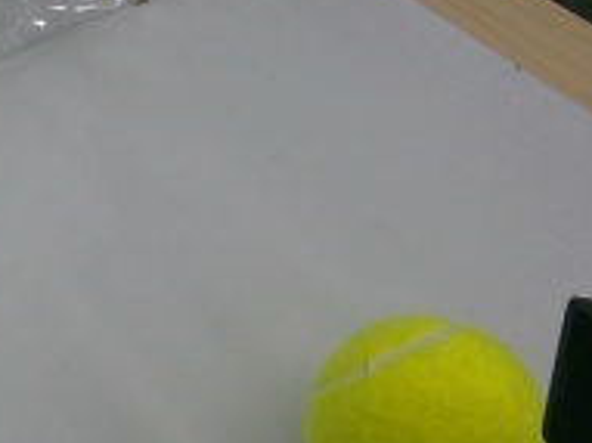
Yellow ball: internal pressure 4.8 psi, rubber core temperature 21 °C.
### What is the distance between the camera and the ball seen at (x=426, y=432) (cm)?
17.1cm

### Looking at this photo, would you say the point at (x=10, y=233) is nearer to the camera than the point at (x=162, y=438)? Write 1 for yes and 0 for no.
0

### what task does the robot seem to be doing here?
It looks like it's picking up or placing the ball on the grey-white surface.

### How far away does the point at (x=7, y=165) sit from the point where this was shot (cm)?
27.9cm

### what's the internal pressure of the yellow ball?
The yellow ball's internal pressure is 4.8 psi.

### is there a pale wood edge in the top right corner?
Yes, a pale wood edge runs across the top right corner.

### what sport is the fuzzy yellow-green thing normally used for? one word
Tennis

